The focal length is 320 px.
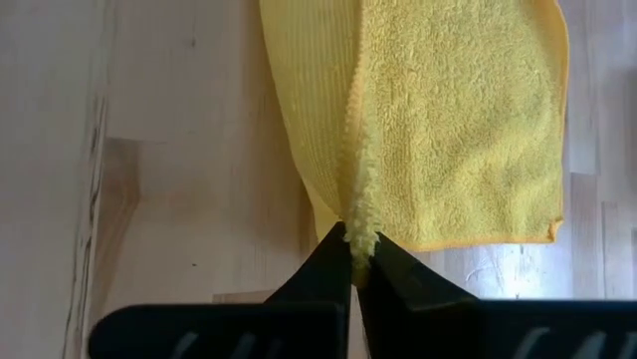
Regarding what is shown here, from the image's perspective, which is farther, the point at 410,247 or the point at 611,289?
the point at 611,289

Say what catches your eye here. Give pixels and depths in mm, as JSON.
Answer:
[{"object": "yellow towel", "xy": [468, 130], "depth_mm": 202}]

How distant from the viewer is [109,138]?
0.125 metres

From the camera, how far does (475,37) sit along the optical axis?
0.211 metres

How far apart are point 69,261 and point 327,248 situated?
0.333 feet

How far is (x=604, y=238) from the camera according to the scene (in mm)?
270

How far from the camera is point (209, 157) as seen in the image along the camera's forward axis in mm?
140

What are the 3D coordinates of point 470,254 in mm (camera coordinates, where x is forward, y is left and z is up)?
(203, -93, -47)

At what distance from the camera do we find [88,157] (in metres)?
0.121

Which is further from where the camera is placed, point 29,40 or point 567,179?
point 567,179

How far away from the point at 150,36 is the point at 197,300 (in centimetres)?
11.1

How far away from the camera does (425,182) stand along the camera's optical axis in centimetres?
18.6

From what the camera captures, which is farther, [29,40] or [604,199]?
[604,199]

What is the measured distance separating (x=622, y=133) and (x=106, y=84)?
391 millimetres

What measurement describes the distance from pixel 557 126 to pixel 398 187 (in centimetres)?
15.4

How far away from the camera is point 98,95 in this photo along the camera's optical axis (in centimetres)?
12.3

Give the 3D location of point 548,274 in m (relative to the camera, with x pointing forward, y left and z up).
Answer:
(0.237, -0.167, -0.069)

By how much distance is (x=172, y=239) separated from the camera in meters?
0.133
